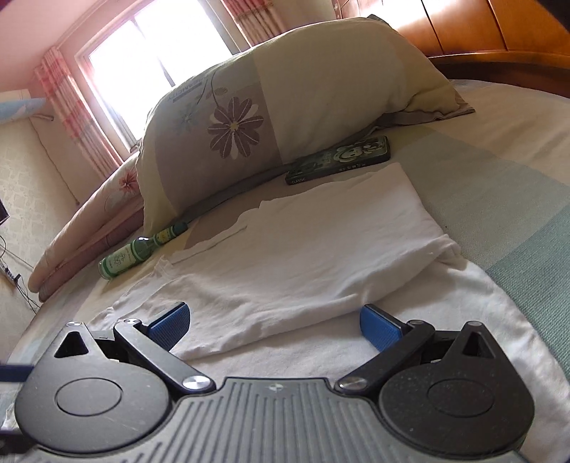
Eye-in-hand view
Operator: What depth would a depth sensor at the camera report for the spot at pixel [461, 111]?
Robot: About 0.297 metres.
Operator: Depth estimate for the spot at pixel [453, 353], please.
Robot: About 0.062 metres.
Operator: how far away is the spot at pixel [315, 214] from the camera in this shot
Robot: About 0.272 metres.
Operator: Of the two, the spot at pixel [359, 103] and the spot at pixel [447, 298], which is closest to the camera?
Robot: The spot at pixel [447, 298].
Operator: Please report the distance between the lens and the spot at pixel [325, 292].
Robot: About 0.175 metres.
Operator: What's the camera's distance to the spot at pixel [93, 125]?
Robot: About 1.892 metres.
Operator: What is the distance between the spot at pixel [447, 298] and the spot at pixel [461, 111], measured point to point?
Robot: About 0.349 metres.
